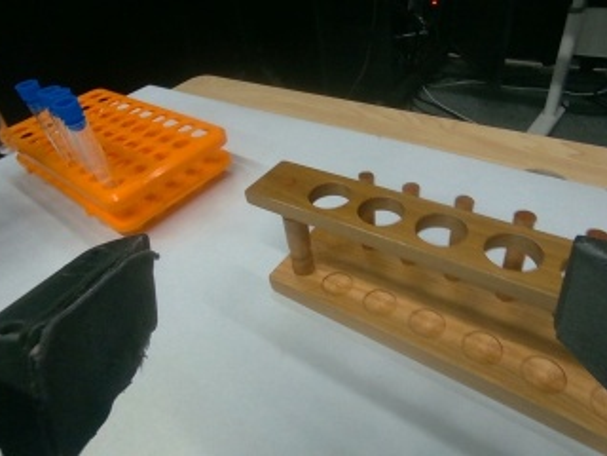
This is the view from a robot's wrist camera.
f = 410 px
distant one of the point at 361,143, the empty wooden rack near 404,257 - the point at 361,143
depth at the point at 270,352 - 24.7 cm
further back: the point at 431,168 or the point at 458,291 - the point at 431,168
Euclidean the point at 270,352–the empty wooden rack near 404,257 - 11.0 cm
